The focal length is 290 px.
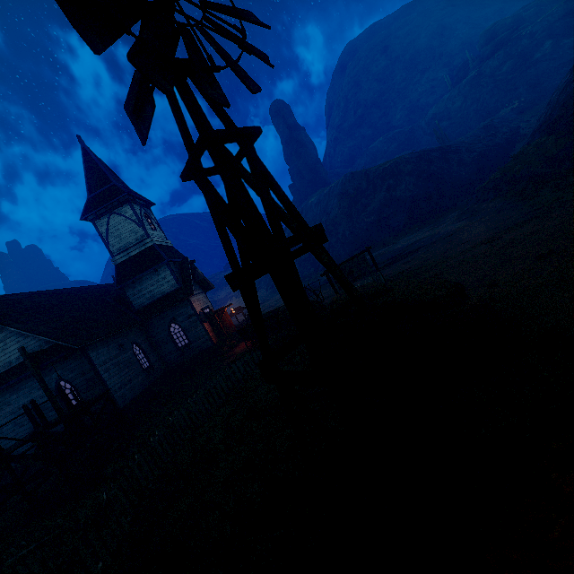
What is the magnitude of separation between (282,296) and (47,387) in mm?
12357

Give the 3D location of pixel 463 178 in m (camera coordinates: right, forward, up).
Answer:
(21.76, 35.44, 13.46)

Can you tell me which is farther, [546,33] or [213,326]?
[546,33]

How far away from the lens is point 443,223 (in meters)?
27.3

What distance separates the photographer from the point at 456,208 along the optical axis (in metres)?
32.9

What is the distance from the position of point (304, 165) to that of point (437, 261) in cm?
6673

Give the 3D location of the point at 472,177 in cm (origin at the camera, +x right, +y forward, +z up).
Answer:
(2251, 3488, 1335)

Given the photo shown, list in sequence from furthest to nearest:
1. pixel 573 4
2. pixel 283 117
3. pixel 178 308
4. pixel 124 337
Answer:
pixel 283 117, pixel 573 4, pixel 178 308, pixel 124 337

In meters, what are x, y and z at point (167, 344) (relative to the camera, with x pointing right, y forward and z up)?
(-8.86, 21.23, -4.28)

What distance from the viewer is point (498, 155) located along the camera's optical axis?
36.6 meters

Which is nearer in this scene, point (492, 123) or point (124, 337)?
point (124, 337)

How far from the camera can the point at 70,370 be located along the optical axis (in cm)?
1528

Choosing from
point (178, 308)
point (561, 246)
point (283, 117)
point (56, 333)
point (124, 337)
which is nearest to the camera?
point (561, 246)

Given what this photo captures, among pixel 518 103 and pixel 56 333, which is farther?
pixel 518 103

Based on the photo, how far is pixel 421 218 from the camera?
35.7 metres

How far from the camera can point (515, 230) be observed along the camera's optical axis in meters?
13.2

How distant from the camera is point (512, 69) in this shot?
49.7 metres

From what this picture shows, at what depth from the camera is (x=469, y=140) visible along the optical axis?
42938 millimetres

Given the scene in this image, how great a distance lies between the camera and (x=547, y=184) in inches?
747

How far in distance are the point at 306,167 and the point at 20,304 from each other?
69.1 meters

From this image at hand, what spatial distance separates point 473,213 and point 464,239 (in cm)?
938

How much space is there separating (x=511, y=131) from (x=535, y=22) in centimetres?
2712

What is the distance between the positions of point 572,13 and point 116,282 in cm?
7353
